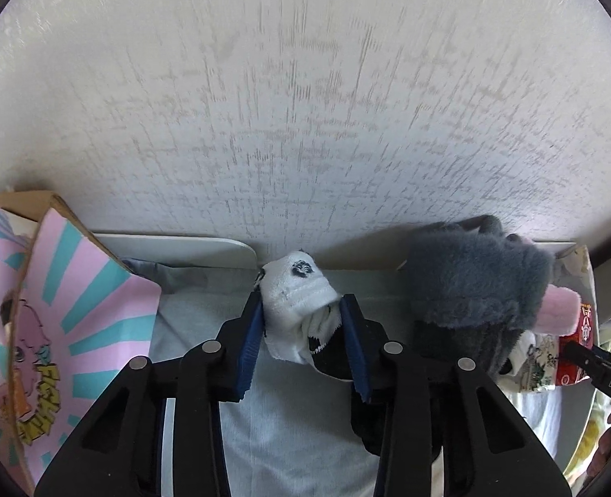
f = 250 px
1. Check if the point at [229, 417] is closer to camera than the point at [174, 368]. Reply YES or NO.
NO
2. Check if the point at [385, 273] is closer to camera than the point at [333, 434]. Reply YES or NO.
NO
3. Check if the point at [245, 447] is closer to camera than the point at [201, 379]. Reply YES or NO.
NO
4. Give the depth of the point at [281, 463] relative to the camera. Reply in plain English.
The distance from the camera to the point at [281, 463] is 11.7 centimetres.
